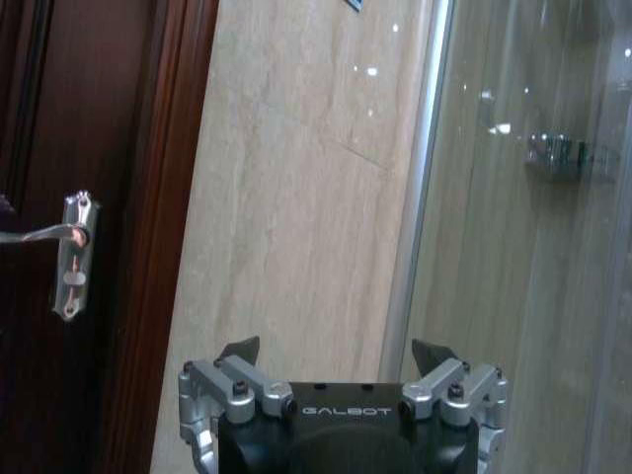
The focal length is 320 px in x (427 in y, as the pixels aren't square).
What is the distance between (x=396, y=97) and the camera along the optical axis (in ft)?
2.409

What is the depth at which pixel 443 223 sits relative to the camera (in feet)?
2.379

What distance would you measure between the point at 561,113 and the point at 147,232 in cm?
71.0

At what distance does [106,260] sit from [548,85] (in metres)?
0.805

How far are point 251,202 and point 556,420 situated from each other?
22.48 inches

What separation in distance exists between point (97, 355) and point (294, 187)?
0.369 metres

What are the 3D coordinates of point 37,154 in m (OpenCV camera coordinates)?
(-0.398, -0.090, 0.448)

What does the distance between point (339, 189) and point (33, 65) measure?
493mm

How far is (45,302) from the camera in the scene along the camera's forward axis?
0.461 m

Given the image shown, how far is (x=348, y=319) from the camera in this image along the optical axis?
2.269 ft

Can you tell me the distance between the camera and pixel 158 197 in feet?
1.445

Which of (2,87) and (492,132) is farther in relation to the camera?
(492,132)

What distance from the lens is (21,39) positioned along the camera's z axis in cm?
43.4

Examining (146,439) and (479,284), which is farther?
(479,284)

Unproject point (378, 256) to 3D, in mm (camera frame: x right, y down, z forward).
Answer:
(134, 28, 736)

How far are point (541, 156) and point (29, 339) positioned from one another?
0.870m

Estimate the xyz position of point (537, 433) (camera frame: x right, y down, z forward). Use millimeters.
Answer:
(368, 245, 539)

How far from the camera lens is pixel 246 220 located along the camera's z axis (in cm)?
53.7

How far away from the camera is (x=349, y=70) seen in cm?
64.7

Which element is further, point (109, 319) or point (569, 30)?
point (569, 30)

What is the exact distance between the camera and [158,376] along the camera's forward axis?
0.451 meters
